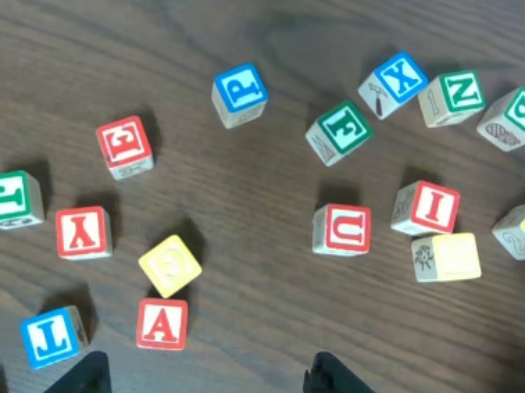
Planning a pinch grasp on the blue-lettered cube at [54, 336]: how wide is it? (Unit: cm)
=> Something like 3.4 centimetres.
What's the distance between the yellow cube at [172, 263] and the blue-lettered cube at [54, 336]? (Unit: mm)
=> Roughly 84 millimetres in a straight line.
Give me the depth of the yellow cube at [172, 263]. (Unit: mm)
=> I'd estimate 286 millimetres.
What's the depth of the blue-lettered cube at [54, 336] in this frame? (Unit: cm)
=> The camera is 27.5 centimetres from the blue-lettered cube at [54, 336].
